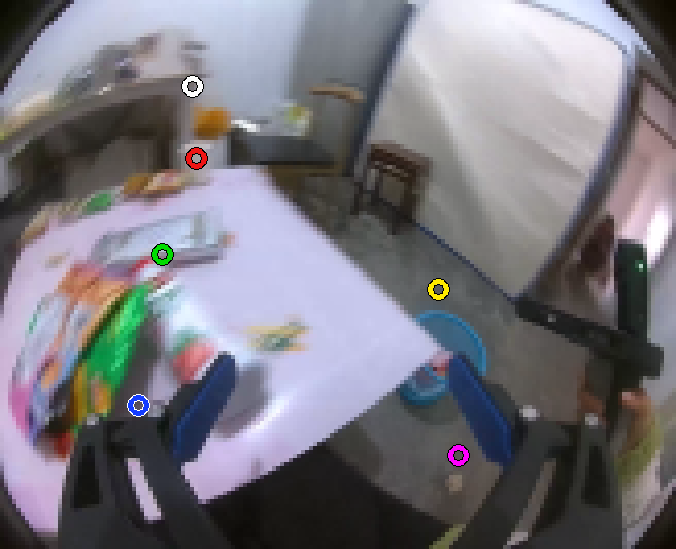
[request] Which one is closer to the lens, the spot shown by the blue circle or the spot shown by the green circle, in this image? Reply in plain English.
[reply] I'd say the spot shown by the blue circle.
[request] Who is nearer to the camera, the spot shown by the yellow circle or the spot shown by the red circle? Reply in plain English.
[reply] Closer: the spot shown by the red circle
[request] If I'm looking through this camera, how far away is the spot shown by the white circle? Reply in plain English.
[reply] The camera is 126.0 cm from the spot shown by the white circle.
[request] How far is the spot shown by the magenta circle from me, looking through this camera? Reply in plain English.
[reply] The camera is 61.3 cm from the spot shown by the magenta circle.
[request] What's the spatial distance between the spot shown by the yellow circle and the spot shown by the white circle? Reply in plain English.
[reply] roughly 214.9 cm
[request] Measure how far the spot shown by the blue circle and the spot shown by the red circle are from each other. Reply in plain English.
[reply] Best guess: 46.8 cm.
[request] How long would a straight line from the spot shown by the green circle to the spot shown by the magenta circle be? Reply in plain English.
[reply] The distance is about 88.7 cm.
